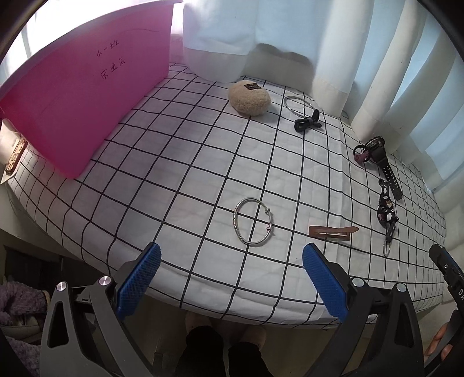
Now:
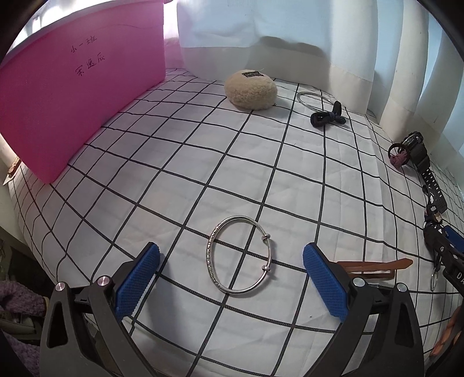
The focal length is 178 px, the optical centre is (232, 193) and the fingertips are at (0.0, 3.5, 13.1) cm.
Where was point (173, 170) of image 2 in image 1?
[200, 166]
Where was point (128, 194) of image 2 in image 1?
[167, 184]
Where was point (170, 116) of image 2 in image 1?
[185, 118]
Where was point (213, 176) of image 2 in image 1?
[229, 170]
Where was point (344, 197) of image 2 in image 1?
[315, 185]
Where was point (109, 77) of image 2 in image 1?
[127, 78]
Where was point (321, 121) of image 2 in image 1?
[302, 126]
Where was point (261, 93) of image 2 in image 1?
[259, 105]
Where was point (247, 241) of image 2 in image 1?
[256, 213]
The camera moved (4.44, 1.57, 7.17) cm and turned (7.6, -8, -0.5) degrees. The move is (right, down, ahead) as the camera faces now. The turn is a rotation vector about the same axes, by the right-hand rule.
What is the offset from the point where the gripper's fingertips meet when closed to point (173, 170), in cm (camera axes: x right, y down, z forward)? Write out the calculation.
Match in image 1: (200, 166)
Lens distortion: small
With the camera's turn undone = (200, 166) rotated by (-7.6, 8, 0.5) degrees = (226, 190)
Disparity in x = 226 - 173 = 53 px
Pixels from centre = 226 - 232 = -6 px
Depth = (focal length × move right - pixels from centre × move ahead) / disparity = (178 × 4.44 - (-6) × 7.17) / 53 = (790.32 - (-43.02)) / 53 = 833.34 / 53 = 15.7 cm
Right of the camera ≈ -5.4 cm
Down from the camera ≈ -2.1 cm
Offset = (right, down, depth) - fingertips = (-5.4, -2.1, 15.7) - (0.0, 3.5, 13.1) = (-5.4, -5.6, 2.6) cm
Between the fingers? no
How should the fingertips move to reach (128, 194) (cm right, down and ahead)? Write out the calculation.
Match in image 1: (167, 184)
Lens distortion: too large to triangulate
Depth by eye ≈ 13.9 cm
Right of the camera ≈ -9.2 cm
Down from the camera ≈ 0.0 cm
Offset = (right, down, depth) - fingertips = (-9.2, 0.0, 13.9) - (0.0, 3.5, 13.1) = (-9.2, -3.5, 0.8) cm
Between the fingers? no
